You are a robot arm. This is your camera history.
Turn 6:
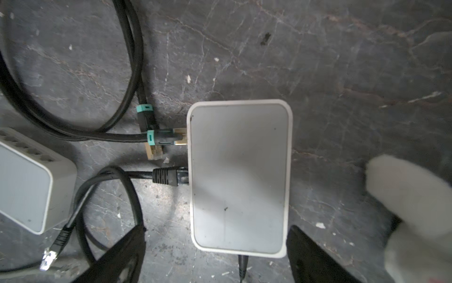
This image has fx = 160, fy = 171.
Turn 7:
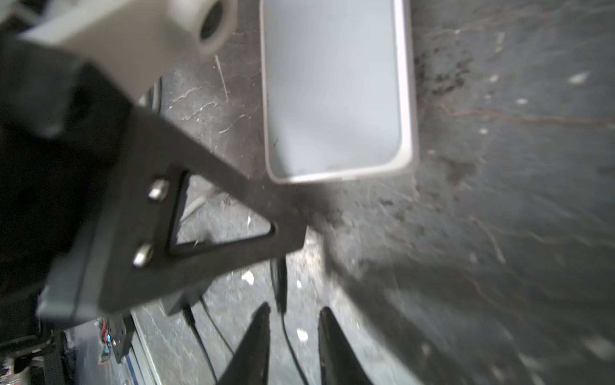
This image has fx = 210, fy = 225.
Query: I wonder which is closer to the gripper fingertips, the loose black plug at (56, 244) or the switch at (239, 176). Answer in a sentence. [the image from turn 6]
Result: Pretty sure it's the switch.
